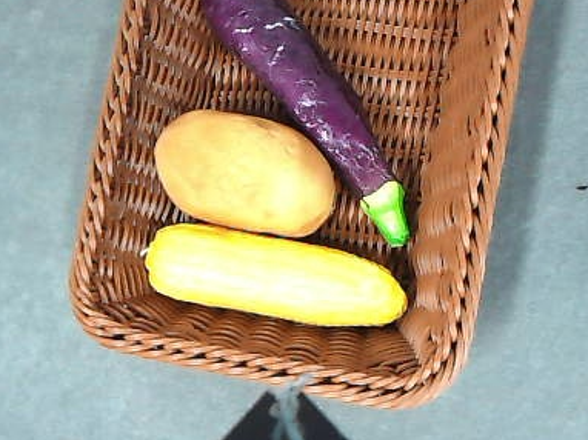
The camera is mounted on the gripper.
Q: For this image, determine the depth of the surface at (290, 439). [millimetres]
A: 107 mm.
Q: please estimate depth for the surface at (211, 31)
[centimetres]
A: 40.1 cm.
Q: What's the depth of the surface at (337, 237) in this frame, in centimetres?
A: 37.2 cm.
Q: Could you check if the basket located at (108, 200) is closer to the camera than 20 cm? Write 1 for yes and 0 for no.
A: 0
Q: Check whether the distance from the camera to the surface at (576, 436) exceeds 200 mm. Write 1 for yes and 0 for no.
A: 1
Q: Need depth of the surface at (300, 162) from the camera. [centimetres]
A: 32.7 cm.
